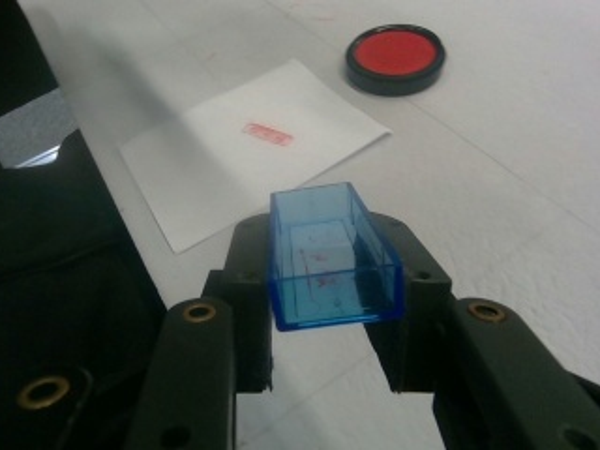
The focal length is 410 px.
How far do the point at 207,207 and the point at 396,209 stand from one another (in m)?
0.109

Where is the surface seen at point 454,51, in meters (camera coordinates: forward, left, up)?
(0.305, -0.114, 0.128)

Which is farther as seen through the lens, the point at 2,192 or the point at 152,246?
the point at 2,192

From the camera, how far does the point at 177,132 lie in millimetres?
281

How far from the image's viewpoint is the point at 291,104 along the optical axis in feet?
0.942

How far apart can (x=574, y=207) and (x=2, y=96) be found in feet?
4.749

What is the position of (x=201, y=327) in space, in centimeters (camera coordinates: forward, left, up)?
(6.6, 1.6, -1.7)

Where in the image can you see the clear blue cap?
[332,255]

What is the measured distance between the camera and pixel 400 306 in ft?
0.246

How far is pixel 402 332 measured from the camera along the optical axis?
7.6 centimetres

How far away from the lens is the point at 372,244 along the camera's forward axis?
0.083m

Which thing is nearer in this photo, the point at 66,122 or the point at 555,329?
the point at 555,329

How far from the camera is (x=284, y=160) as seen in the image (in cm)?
25.6

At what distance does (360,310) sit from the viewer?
75 mm

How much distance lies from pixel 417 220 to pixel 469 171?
0.048 m

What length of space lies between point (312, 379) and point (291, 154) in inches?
5.43

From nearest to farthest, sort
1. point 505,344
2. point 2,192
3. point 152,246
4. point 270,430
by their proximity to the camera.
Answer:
point 505,344
point 270,430
point 152,246
point 2,192

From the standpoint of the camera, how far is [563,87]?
0.272 meters
